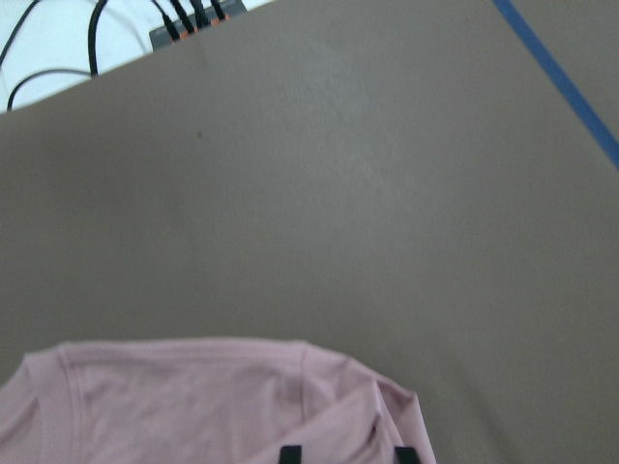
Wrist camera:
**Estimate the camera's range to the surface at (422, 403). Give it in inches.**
8.8

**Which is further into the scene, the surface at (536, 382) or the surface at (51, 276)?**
surface at (51, 276)

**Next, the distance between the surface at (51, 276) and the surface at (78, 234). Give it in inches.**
1.1

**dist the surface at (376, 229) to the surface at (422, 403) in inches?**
3.7

